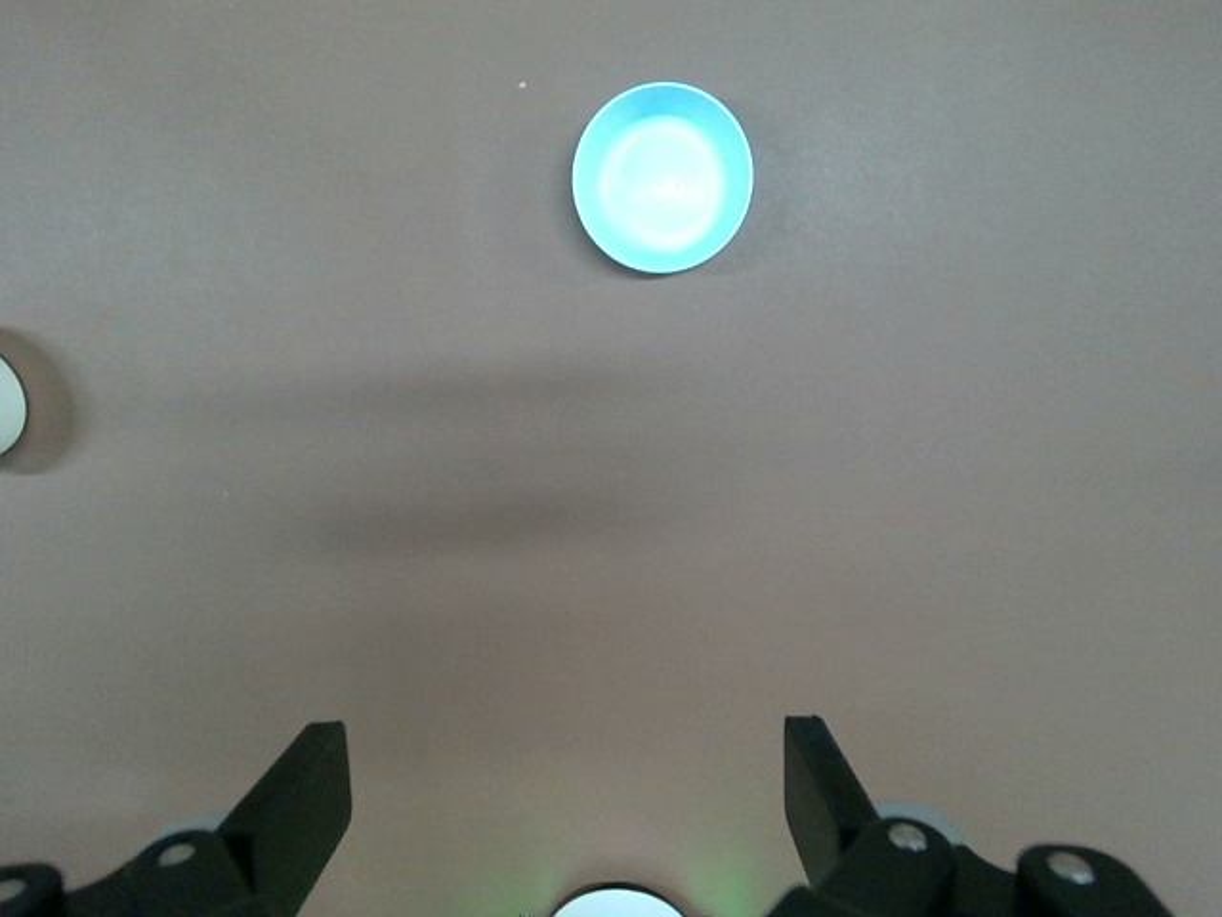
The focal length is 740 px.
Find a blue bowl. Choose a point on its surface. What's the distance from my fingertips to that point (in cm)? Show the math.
Where the fingertips would meet: at (567, 730), depth ~ 16.4 cm
Blue bowl: at (663, 174), depth ~ 52.7 cm
Ahead = object depth - fingertip depth = 52.7 - 16.4 = 36.3 cm
Right of the fingertips ~ 4.5 cm
Down from the fingertips ~ -26.5 cm
Total distance = sqrt(ahead**2 + right**2 + down**2) = sqrt(36.3**2 + 4.5**2 + (-26.5)**2) = 45.2 cm
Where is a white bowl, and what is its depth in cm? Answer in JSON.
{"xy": [10, 402], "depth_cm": 56.8}
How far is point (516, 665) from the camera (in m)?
0.629
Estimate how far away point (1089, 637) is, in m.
0.596
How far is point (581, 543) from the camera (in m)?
0.599
